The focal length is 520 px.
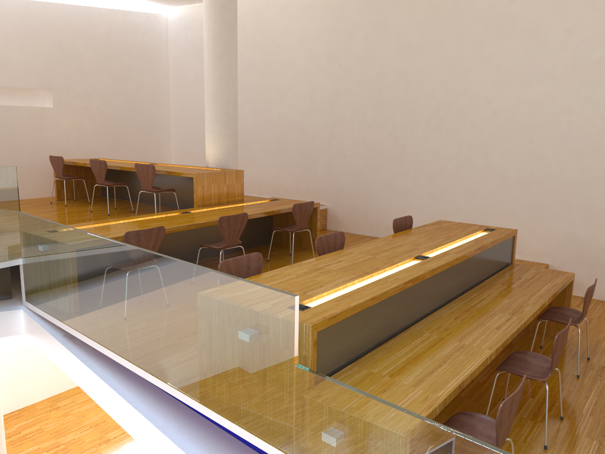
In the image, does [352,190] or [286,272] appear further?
[352,190]

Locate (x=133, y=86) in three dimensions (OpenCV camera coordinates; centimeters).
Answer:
(-296, -247, 919)

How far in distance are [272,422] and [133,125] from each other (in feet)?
25.8

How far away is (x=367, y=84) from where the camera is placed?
7204 mm

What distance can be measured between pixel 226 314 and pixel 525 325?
1.99 metres

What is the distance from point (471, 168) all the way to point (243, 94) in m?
4.03

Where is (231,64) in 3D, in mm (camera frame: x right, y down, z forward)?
(-891, -2054, 6611)

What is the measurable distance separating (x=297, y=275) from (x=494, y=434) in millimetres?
1372

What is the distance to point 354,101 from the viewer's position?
7.36 m

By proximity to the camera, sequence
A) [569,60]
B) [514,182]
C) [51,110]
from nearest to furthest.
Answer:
1. [569,60]
2. [514,182]
3. [51,110]

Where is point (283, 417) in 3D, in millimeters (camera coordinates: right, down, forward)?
(-88, 878, 2414)

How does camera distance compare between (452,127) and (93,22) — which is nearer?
(452,127)

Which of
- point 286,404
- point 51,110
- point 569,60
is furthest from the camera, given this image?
point 51,110

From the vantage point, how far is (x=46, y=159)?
8.14m

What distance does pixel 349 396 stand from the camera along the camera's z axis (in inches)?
83.6

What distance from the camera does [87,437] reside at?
7574 millimetres

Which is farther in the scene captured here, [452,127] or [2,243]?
[452,127]

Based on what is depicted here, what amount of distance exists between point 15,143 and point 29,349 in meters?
3.23

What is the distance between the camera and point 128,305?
327 centimetres

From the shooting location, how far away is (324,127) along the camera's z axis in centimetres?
774

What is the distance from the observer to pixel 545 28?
5.76m

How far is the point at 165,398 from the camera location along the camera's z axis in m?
3.42

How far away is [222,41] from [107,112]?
3.31 meters
